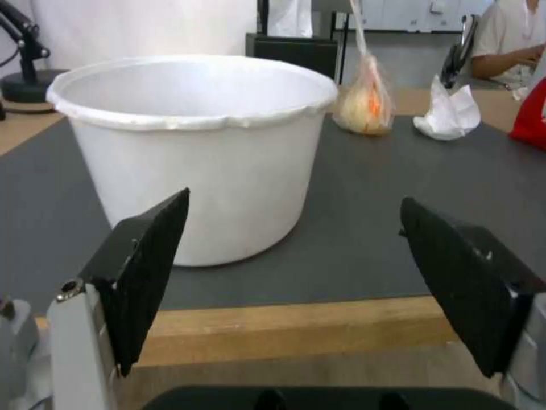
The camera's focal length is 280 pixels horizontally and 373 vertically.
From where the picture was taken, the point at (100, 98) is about 248 mm away.
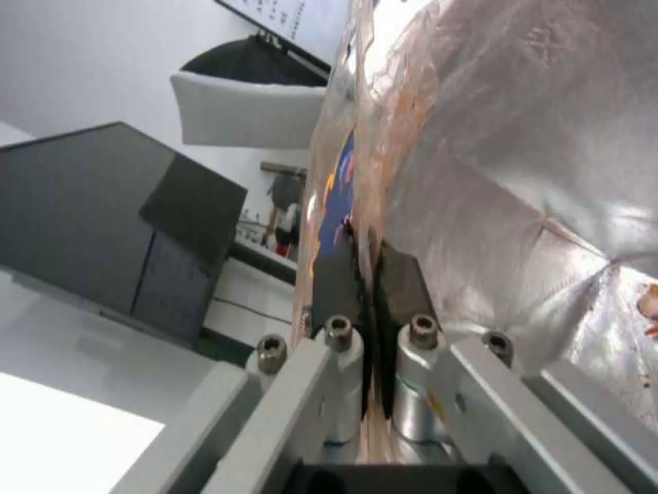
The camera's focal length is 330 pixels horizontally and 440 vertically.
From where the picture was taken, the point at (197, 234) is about 1019 mm away.
